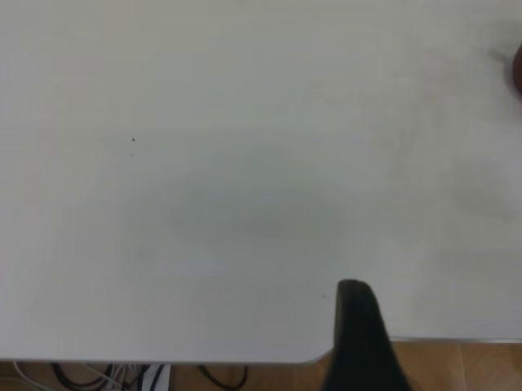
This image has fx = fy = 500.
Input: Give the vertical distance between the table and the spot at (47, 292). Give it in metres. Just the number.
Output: 0.000
